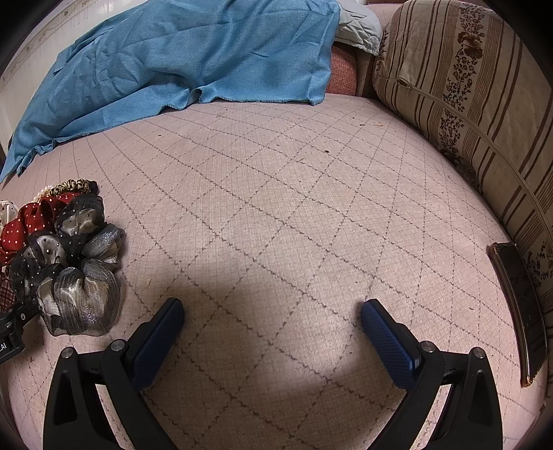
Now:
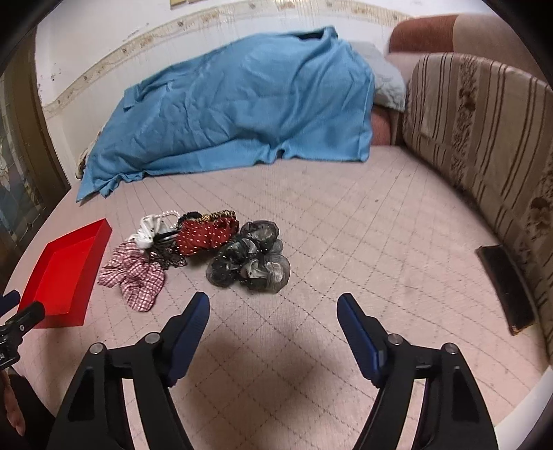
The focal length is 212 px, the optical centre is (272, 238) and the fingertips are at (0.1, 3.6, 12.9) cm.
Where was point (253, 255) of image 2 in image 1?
[53, 268]
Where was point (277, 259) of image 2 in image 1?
[95, 272]
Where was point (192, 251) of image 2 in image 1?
[7, 258]
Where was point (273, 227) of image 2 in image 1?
[93, 211]
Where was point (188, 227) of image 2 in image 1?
[16, 218]
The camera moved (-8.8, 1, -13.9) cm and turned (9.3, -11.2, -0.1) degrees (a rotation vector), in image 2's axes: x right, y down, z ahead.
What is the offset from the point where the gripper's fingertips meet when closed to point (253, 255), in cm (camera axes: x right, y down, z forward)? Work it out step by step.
In image 1: (53, 268)
Lens distortion: too large to triangulate
Depth ≈ 22.2 cm
Right of the camera = (x - centre x) * depth / focal length = (253 - 272) * 22.2 / 212 = -2.0 cm
Down from the camera = (y - centre y) * depth / focal length = (255 - 238) * 22.2 / 212 = 1.8 cm
From the fingertips = (right, down, depth) - fingertips = (-2.0, 1.8, 22.2) - (0.1, 3.6, 12.9) = (-2.1, -1.8, 9.3) cm
Would the fingertips close on that exact spot? no
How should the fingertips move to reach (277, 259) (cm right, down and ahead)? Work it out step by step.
In image 1: (95, 272)
Lens distortion: too large to triangulate
Depth ≈ 23.2 cm
Right of the camera = (x - centre x) * depth / focal length = (277 - 272) * 23.2 / 212 = 0.5 cm
Down from the camera = (y - centre y) * depth / focal length = (259 - 238) * 23.2 / 212 = 2.3 cm
From the fingertips = (right, down, depth) - fingertips = (0.5, 2.3, 23.2) - (0.1, 3.6, 12.9) = (0.4, -1.3, 10.3) cm
Would the fingertips close on that exact spot? no
